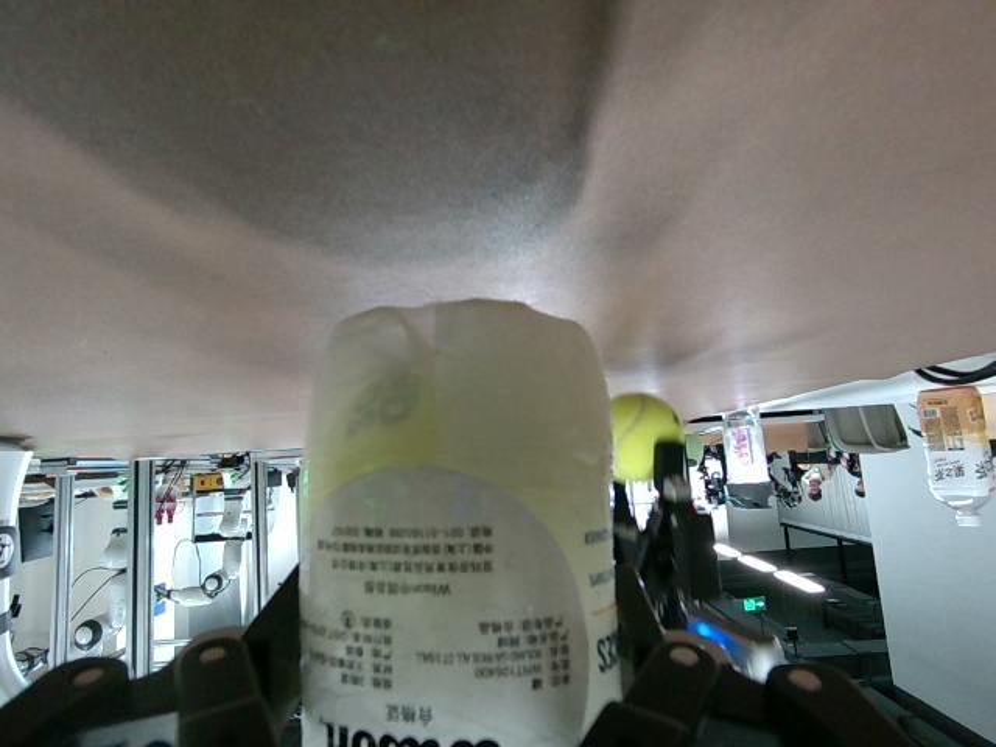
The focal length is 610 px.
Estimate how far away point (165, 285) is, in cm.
18.3
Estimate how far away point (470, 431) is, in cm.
11.1
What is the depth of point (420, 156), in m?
0.117
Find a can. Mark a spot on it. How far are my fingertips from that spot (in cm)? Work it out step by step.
Where the fingertips would meet: at (465, 608), depth ≈ 16.4 cm
Can: at (458, 543), depth ≈ 10.9 cm
Ahead = object depth - fingertip depth = 10.9 - 16.4 = -5.5 cm
Right of the fingertips ≈ 0.2 cm
Down from the fingertips ≈ -3.3 cm
Total distance = √(ahead² + right² + down²) = √((-5.5)² + 0.2² + (-3.3)²) = 6.4 cm
